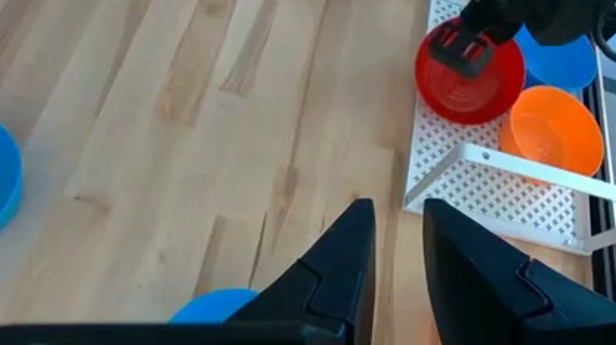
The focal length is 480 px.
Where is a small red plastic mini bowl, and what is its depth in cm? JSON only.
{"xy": [466, 100], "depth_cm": 53.2}
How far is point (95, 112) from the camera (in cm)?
45.5
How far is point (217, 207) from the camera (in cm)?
44.9
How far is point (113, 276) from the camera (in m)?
0.401
